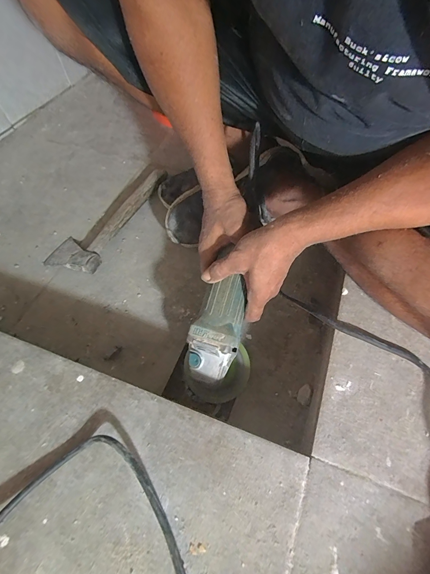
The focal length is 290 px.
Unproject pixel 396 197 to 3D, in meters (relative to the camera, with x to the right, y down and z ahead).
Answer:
(0.185, -0.091, 0.294)

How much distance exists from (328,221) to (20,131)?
3.039 ft

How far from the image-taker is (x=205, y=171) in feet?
1.268

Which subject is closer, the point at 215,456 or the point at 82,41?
the point at 215,456

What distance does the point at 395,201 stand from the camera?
29.5cm

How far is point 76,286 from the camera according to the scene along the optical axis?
55.5cm

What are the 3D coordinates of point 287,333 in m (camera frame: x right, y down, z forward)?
(0.120, 0.078, 0.483)

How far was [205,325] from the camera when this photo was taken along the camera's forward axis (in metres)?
0.393

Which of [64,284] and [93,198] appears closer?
[64,284]

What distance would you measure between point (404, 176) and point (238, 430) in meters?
0.319

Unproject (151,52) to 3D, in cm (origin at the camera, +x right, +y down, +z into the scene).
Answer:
(-6.9, -25.5, 31.8)

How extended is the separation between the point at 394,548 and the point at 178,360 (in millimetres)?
325

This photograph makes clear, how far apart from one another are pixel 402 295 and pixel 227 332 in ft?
0.696

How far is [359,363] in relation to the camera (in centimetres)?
35.8

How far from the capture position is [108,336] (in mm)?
493

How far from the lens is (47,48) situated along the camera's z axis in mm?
878

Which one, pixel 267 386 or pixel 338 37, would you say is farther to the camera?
pixel 267 386

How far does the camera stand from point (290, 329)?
1.594 feet

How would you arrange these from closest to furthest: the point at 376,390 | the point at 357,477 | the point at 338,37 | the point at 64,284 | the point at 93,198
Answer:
1. the point at 338,37
2. the point at 357,477
3. the point at 376,390
4. the point at 64,284
5. the point at 93,198

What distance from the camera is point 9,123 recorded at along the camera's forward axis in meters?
0.857

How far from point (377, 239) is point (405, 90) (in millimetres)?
160

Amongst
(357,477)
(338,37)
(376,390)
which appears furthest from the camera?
(376,390)

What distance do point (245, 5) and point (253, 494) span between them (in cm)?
55.5
